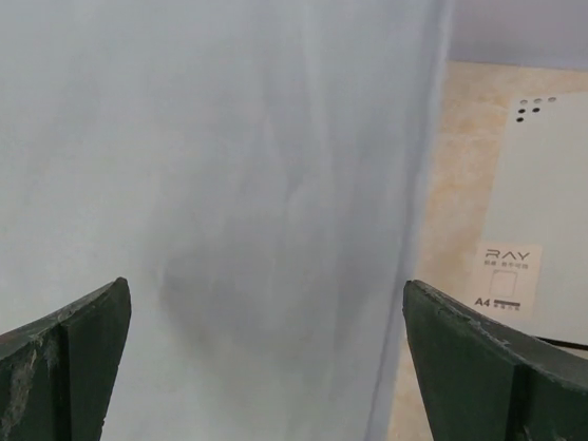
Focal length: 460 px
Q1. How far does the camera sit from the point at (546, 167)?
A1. around 511 millimeters

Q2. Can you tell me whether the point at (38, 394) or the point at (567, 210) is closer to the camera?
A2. the point at (38, 394)

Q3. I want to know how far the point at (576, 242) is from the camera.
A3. around 444 millimeters

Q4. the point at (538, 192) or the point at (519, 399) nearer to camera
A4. the point at (519, 399)

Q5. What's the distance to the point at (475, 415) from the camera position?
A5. around 98 millimeters

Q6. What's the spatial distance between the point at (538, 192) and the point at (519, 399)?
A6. around 475 millimeters

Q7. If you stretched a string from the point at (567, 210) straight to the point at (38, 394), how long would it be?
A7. around 503 millimeters

